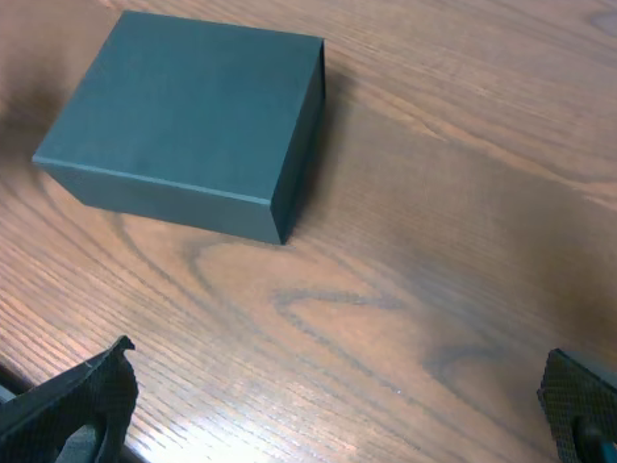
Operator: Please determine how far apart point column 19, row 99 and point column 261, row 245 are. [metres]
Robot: 0.336 metres.
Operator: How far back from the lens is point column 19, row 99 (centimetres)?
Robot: 49.2 centimetres.
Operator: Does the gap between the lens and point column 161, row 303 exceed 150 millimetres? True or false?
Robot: True.
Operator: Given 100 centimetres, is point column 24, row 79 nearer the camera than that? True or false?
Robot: True.
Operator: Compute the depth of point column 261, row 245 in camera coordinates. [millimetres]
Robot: 398 millimetres.
